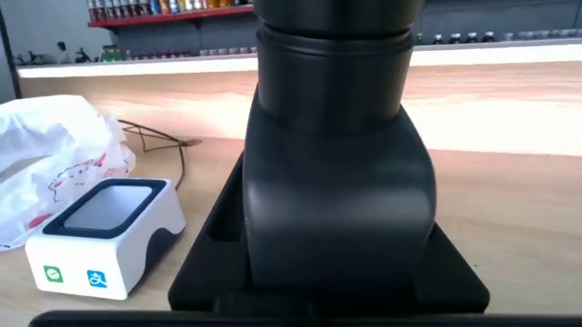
**Question:** Tell me the distance between the camera and the spot at pixel (238, 109). I need it in cm. Answer in a sentence.
**Answer:** In camera coordinates, the spot at pixel (238, 109) has a depth of 64.0 centimetres.

**Question:** Depth order question: does the spot at pixel (248, 74) come after the spot at pixel (509, 292) going away from the camera? Return a boolean.
**Answer:** True

**Question:** The spot at pixel (192, 180) vs the spot at pixel (445, 198): is the first one farther from the camera? Return a boolean.
**Answer:** True

